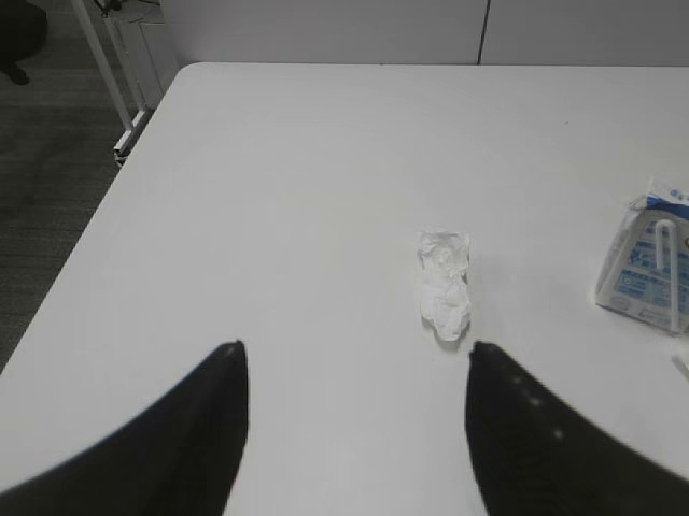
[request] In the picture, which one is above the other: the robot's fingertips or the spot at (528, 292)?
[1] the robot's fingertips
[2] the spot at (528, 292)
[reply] [2] the spot at (528, 292)
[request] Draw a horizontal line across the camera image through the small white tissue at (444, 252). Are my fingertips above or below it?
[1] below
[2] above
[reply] [1] below
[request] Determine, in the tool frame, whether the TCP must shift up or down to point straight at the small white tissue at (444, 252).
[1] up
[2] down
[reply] [2] down
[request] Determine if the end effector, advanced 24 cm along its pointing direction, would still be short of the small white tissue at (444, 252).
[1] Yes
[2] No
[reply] [1] Yes
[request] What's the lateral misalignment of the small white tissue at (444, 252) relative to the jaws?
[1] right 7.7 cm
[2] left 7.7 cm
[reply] [1] right 7.7 cm
